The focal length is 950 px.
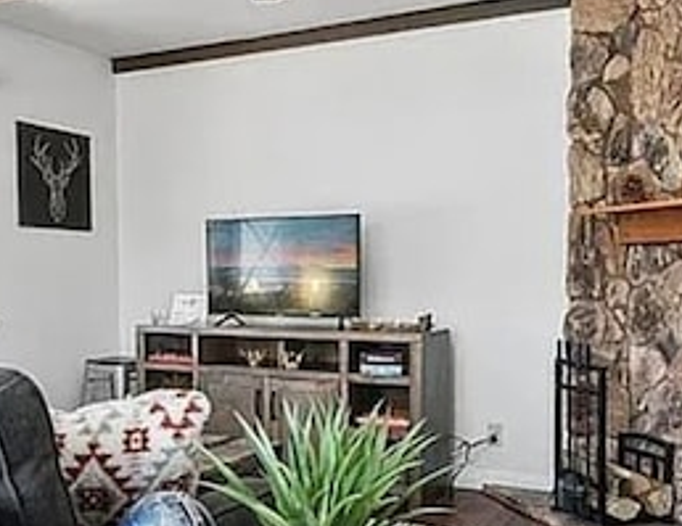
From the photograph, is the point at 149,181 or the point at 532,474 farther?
the point at 149,181

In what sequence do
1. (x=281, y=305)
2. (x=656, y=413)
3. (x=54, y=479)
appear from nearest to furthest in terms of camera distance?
(x=54, y=479), (x=656, y=413), (x=281, y=305)

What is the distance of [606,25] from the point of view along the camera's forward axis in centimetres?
474

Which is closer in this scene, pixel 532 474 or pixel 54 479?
pixel 54 479

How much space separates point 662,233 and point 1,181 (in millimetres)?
3377

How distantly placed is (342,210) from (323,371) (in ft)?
3.26

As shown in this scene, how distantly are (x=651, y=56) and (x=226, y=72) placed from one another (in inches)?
96.7

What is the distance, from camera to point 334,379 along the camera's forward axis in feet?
16.1

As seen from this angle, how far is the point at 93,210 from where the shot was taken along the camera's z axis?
5.89m

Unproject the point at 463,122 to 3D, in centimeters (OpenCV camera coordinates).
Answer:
(62, -73, 521)

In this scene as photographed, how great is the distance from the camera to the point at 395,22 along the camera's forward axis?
5.32 metres

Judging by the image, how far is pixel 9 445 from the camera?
1.44 meters

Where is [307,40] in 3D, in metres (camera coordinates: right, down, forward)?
(-0.21, -1.27, 5.55)

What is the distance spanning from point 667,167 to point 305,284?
1859 mm

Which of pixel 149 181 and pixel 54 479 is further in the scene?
pixel 149 181

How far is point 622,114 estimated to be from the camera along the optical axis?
184 inches

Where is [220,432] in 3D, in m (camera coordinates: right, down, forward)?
(-0.67, 0.93, 5.14)

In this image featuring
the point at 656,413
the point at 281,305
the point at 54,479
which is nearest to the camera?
the point at 54,479

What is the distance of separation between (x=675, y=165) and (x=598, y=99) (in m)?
0.56

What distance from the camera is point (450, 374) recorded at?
518 cm

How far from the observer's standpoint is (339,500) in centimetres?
140

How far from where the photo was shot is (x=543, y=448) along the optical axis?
504 cm

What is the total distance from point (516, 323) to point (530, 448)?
2.11ft
